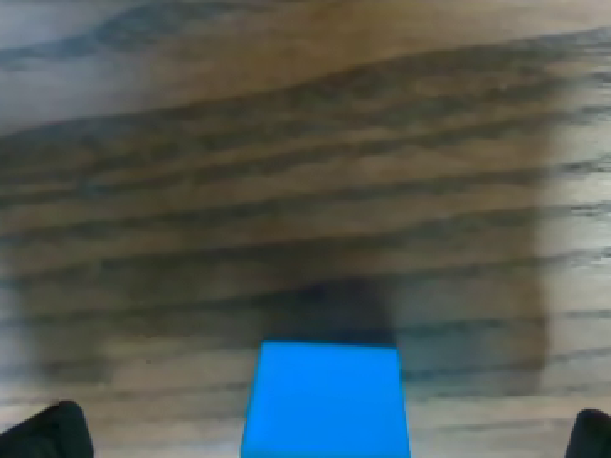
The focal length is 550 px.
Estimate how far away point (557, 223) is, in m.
0.092
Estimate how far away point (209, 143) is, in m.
0.087
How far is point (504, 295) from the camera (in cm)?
9.8
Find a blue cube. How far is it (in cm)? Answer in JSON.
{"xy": [325, 445], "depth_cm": 8.4}
